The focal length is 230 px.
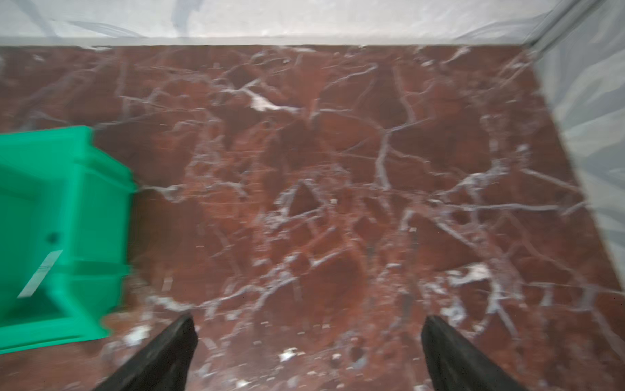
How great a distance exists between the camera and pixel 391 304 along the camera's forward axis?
0.857 ft

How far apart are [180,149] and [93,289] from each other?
16.6cm

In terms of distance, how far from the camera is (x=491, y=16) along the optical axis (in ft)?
1.25

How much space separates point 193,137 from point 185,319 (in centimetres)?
26.6

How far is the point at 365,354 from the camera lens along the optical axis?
245 mm

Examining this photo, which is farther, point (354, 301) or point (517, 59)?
point (517, 59)

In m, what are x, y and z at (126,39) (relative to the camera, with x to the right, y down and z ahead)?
(-0.291, -0.227, 0.350)

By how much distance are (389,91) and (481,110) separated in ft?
0.46

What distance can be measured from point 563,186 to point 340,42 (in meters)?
0.37

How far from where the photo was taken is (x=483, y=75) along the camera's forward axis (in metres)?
0.37

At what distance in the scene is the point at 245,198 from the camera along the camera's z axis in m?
0.28

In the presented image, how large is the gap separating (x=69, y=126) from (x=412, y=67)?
0.49m

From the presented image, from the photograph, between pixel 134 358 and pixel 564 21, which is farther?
pixel 564 21

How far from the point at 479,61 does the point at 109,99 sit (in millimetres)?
557

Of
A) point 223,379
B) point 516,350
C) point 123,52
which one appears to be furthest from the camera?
point 123,52

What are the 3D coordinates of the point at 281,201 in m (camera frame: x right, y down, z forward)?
(-0.040, 0.007, 0.286)

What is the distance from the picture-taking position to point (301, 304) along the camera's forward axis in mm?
254

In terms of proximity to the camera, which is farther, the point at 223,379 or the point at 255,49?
the point at 255,49

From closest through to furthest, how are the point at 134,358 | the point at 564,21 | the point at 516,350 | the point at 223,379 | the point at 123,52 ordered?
the point at 134,358, the point at 223,379, the point at 516,350, the point at 123,52, the point at 564,21

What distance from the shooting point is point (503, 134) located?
340 mm

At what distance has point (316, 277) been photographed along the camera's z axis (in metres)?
0.26

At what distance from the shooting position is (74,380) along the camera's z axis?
8.59 inches

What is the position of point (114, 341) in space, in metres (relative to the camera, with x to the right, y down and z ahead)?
(-0.203, 0.139, 0.230)
